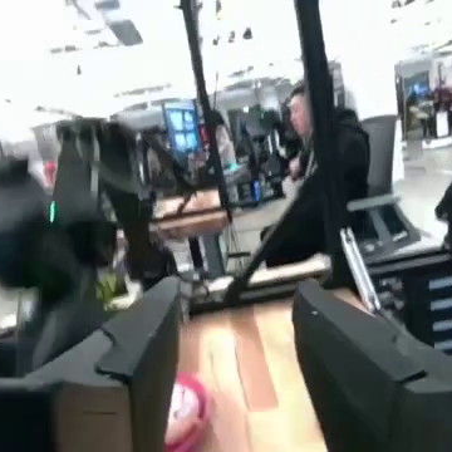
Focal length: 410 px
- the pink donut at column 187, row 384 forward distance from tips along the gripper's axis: 12.4 inches
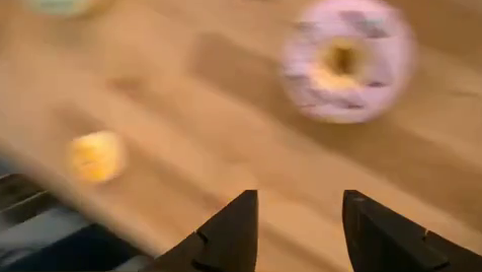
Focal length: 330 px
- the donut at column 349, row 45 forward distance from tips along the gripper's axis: 5.0 inches
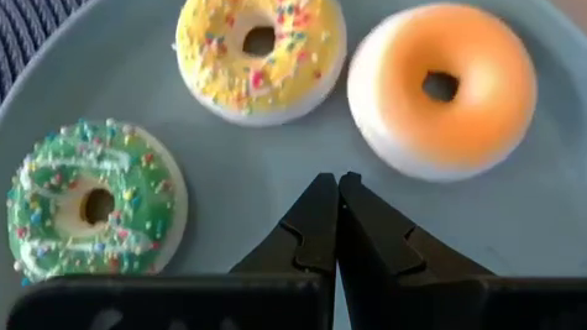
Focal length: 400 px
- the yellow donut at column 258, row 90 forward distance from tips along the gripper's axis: 0.3 inches
